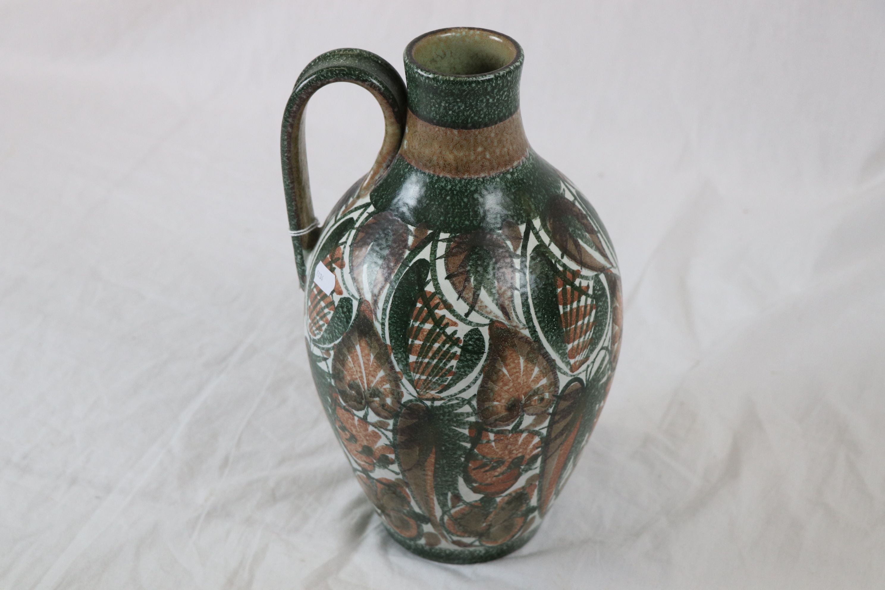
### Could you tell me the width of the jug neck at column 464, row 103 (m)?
0.057

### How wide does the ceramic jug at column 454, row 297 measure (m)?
0.165

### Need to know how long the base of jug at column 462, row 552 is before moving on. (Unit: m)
0.086

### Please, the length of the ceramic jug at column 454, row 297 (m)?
0.278

